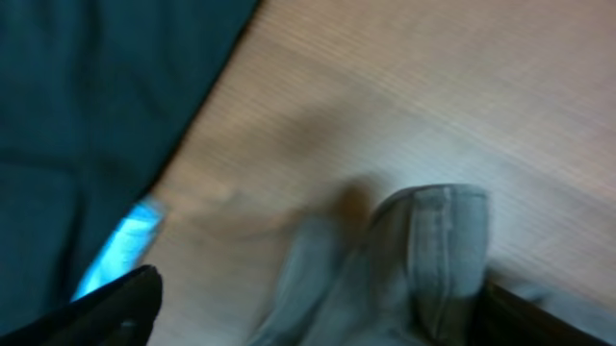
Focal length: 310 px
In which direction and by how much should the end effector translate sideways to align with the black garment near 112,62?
The side offset from the fingertips to the black garment near 112,62 works out to 104 mm to the left.

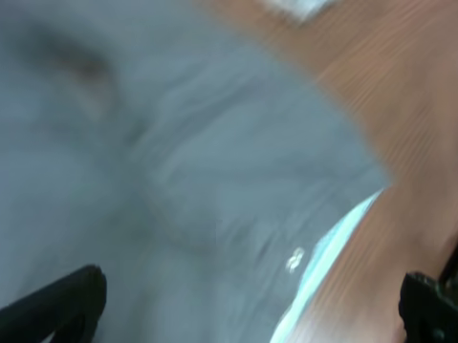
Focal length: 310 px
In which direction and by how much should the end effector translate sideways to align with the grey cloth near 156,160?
The side offset from the fingertips to the grey cloth near 156,160 works out to 113 mm to the left.

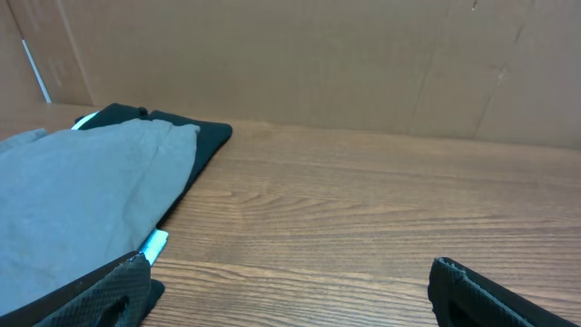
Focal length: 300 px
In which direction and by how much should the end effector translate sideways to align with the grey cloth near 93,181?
The side offset from the fingertips to the grey cloth near 93,181 works out to 210 mm to the left.

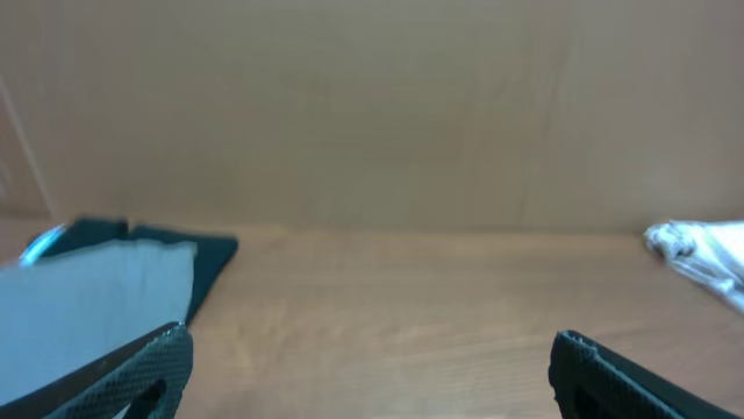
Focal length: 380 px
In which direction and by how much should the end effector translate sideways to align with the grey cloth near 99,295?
The side offset from the fingertips to the grey cloth near 99,295 works out to 285 mm to the left.

